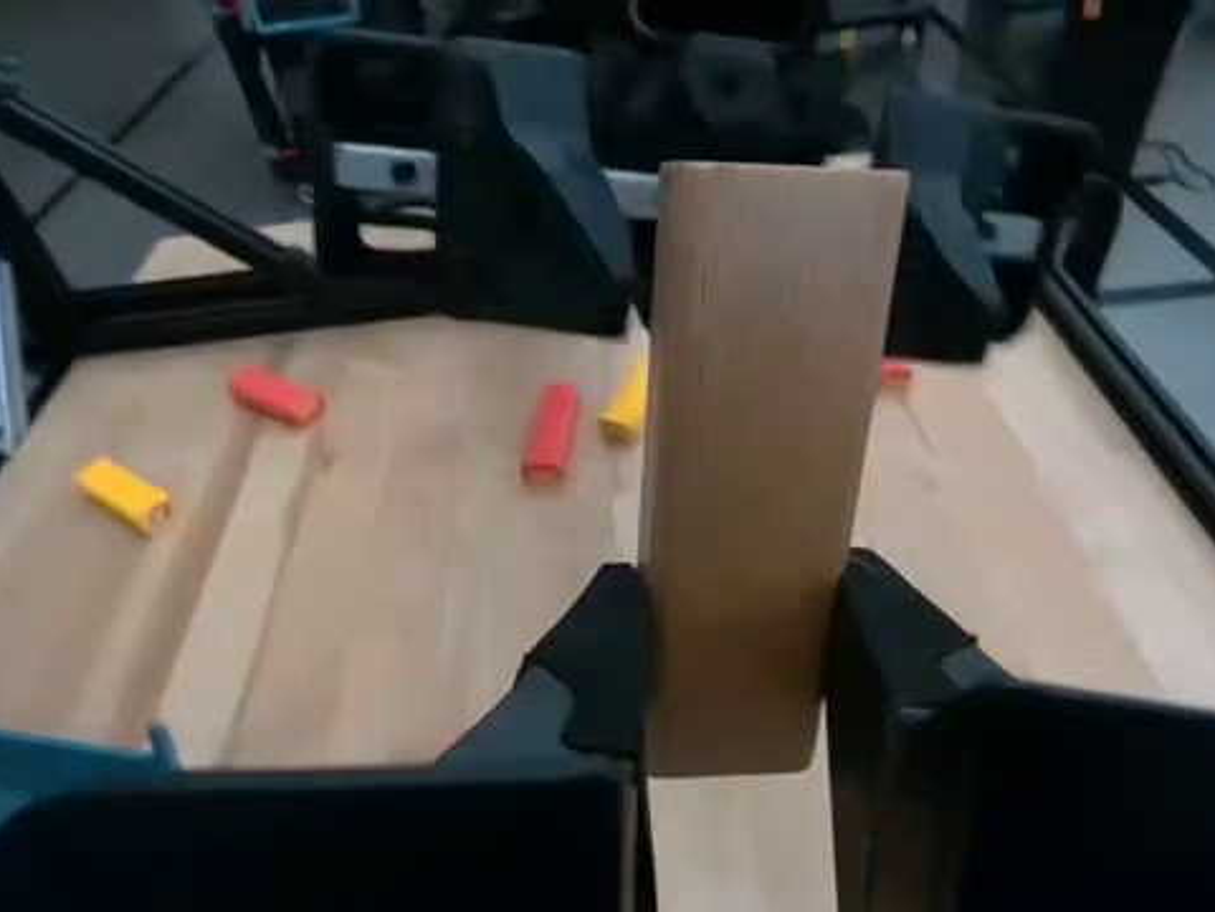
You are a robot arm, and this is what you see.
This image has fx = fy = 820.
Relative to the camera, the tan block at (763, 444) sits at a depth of 9.0 cm.
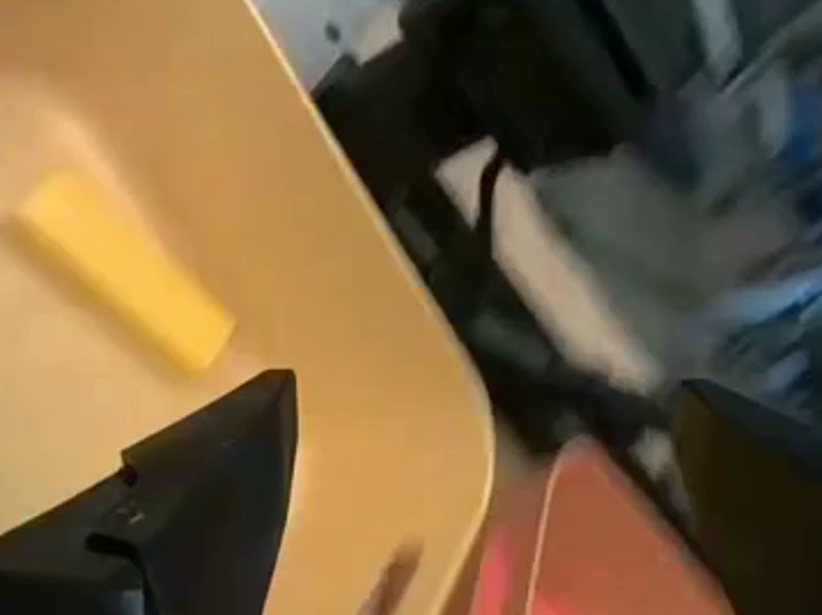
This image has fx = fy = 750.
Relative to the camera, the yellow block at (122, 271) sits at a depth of 23.4 cm.
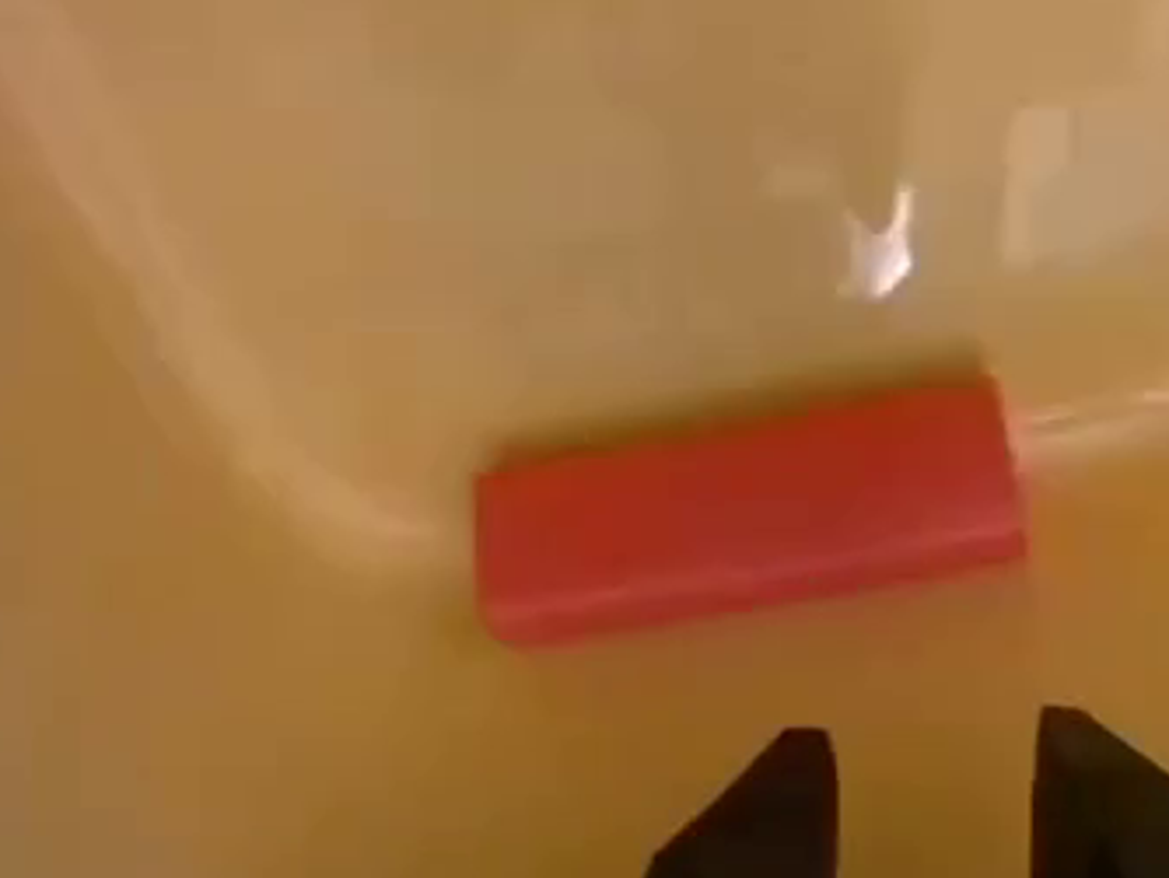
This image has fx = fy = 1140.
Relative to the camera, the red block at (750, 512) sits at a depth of 15.7 cm.
